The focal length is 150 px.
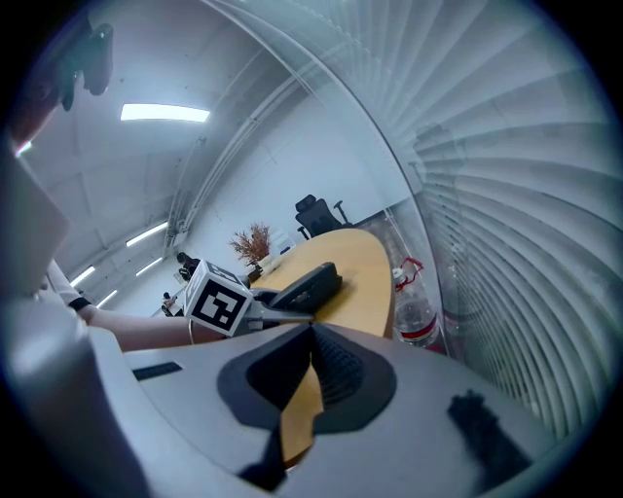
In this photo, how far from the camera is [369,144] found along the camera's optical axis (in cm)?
222.9

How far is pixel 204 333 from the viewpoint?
17.5cm

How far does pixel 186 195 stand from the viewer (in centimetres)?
335.5

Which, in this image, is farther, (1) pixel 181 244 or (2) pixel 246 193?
(1) pixel 181 244

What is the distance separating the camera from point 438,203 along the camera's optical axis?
0.782 feet

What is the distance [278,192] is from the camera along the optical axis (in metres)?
3.146

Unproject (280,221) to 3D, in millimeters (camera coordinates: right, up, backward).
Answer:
(-765, 668, -3449)

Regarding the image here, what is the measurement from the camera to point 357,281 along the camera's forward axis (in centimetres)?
28.5

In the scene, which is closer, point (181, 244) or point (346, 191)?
point (346, 191)

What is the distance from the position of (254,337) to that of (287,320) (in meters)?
0.127

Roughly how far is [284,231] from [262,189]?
1.270 metres

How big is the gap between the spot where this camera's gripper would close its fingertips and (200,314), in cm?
13.3

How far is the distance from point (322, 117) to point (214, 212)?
12.688 feet

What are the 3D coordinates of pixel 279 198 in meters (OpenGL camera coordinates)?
(-0.749, 1.148, -3.214)

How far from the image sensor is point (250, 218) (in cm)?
363.8

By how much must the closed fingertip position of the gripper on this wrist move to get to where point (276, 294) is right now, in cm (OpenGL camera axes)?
(-6.2, -3.4, -16.4)

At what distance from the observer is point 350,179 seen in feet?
8.720

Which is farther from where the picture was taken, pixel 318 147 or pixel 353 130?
pixel 318 147

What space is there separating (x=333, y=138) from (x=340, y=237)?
2.736m

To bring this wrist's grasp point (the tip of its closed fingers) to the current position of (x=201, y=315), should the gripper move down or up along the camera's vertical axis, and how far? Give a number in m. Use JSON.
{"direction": "down", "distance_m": 0.026}

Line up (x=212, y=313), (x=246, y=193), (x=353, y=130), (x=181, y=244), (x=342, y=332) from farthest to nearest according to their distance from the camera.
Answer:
(x=181, y=244) > (x=246, y=193) > (x=353, y=130) > (x=212, y=313) > (x=342, y=332)

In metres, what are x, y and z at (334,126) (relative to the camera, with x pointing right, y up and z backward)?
(0.408, 2.293, -2.270)

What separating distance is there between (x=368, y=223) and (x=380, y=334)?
10.164 feet

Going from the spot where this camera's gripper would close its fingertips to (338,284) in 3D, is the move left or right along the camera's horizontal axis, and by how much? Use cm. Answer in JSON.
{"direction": "right", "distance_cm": 5.6}

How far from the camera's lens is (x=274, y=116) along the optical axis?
241.4 centimetres

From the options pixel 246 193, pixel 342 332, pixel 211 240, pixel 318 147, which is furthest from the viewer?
pixel 211 240

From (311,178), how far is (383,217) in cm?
166.9
